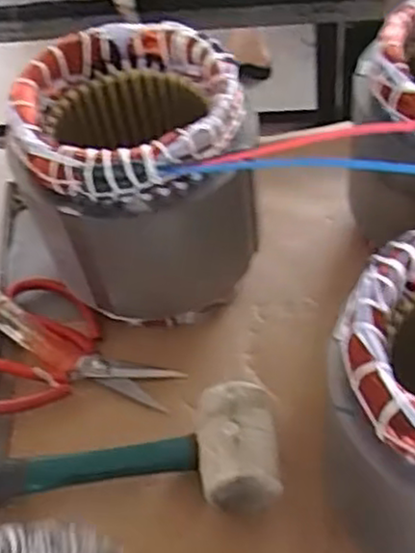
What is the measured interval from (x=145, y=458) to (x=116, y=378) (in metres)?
0.080

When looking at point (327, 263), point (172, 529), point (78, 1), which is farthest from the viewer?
point (78, 1)

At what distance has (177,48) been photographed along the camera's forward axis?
0.467 meters

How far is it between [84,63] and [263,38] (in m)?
1.451

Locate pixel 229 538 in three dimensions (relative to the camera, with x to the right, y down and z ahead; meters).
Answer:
(0.013, 0.159, 0.412)

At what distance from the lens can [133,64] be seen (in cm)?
49.5

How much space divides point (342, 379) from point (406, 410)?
0.056 metres

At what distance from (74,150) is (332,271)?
0.226 metres

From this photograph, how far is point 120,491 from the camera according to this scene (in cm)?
42.7

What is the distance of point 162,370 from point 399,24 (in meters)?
0.280

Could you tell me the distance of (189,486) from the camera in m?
0.431

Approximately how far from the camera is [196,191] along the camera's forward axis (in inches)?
16.76

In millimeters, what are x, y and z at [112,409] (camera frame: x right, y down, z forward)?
(-65, 92, 479)

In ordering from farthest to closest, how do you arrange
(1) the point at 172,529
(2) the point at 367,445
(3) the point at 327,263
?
1. (3) the point at 327,263
2. (1) the point at 172,529
3. (2) the point at 367,445

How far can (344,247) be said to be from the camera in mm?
545

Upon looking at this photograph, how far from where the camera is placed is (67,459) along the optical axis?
1.390 feet

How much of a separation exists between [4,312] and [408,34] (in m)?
0.339

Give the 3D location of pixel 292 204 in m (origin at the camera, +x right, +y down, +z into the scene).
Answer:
(0.071, -0.060, 0.581)

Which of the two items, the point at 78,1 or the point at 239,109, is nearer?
the point at 239,109

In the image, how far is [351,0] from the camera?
0.731m

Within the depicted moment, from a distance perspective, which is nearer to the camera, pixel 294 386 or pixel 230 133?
pixel 230 133

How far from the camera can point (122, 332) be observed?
516 mm

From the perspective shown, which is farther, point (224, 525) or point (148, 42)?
point (148, 42)
